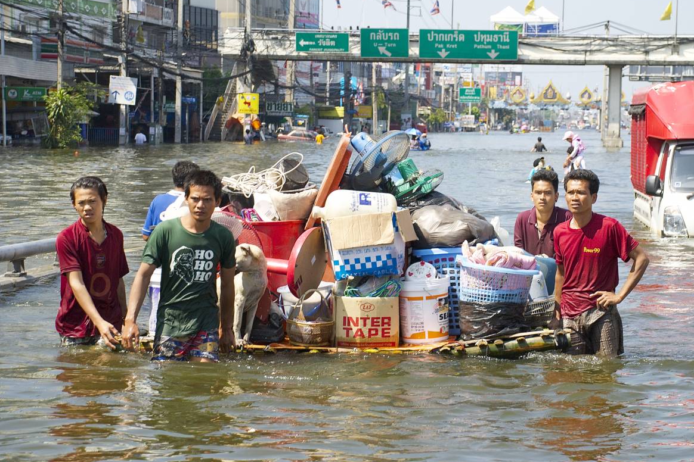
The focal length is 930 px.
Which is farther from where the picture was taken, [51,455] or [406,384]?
[406,384]

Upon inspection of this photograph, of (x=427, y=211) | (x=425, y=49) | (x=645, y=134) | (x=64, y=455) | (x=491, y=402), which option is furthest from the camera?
(x=425, y=49)

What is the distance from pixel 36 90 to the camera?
4154 cm

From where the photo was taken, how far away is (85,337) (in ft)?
21.5

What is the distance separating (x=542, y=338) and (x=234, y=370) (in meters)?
2.32

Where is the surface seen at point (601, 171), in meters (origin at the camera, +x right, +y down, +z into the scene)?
(9.93, -2.34, 36.11)

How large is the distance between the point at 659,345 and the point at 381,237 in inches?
123

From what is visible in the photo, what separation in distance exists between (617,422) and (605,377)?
104cm

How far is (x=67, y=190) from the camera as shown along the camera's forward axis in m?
23.0

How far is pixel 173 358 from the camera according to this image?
19.8 ft

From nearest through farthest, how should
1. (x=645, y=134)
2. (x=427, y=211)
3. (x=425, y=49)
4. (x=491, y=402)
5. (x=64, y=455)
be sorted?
(x=64, y=455) → (x=491, y=402) → (x=427, y=211) → (x=645, y=134) → (x=425, y=49)

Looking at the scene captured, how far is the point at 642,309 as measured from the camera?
32.9ft

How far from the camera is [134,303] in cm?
574

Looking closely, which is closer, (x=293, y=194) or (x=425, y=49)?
(x=293, y=194)

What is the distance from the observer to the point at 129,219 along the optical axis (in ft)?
56.9

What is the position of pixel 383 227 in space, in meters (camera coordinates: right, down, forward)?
(0.27, -0.03, 6.91)

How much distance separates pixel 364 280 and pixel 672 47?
50.3 meters

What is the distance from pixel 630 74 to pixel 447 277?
5582 centimetres

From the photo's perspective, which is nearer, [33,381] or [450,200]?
[33,381]

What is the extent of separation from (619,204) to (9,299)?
53.7 ft

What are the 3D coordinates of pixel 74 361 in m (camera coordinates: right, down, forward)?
(-2.10, 1.01, 7.15)

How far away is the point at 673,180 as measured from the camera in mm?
14258

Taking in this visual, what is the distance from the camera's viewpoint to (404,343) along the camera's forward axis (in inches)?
282
